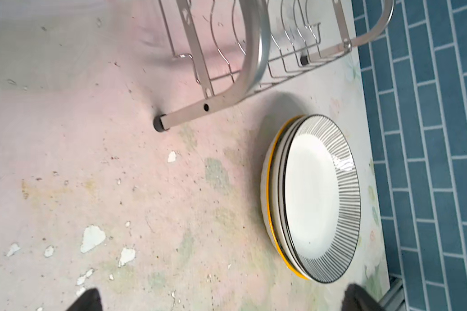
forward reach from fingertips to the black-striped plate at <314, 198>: 0.280 m
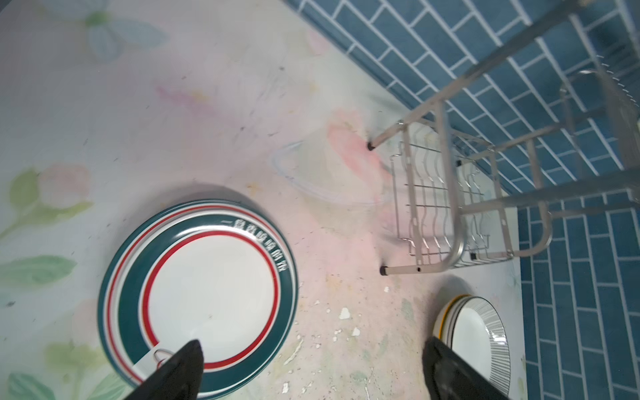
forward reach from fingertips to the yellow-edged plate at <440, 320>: 0.223 m
